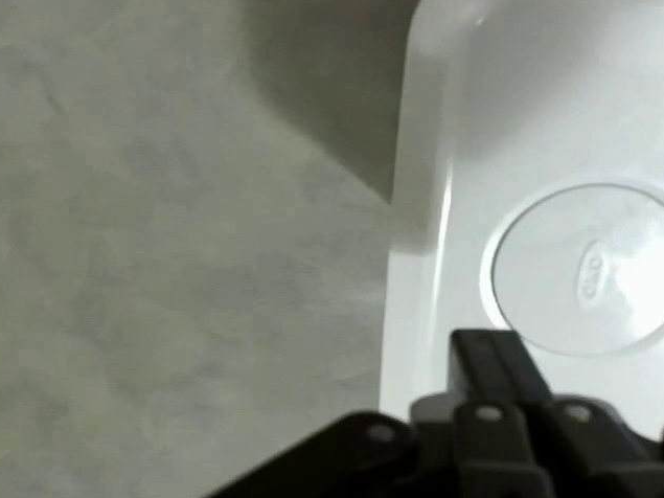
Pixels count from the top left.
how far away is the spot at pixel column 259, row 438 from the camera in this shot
Roughly 46.2 cm
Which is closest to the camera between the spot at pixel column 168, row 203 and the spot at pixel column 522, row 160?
The spot at pixel column 522, row 160
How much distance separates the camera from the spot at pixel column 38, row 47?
Roughly 37.3 cm
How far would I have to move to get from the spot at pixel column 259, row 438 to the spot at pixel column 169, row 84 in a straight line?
Roughly 21.6 cm
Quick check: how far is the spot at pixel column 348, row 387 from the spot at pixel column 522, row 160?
Roughly 17.3 cm
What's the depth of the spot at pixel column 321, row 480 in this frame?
Roughly 10.5 cm
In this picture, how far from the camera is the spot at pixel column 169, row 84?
Roughly 37.2 cm
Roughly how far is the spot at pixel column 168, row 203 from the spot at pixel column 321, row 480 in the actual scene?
Roughly 31.2 cm
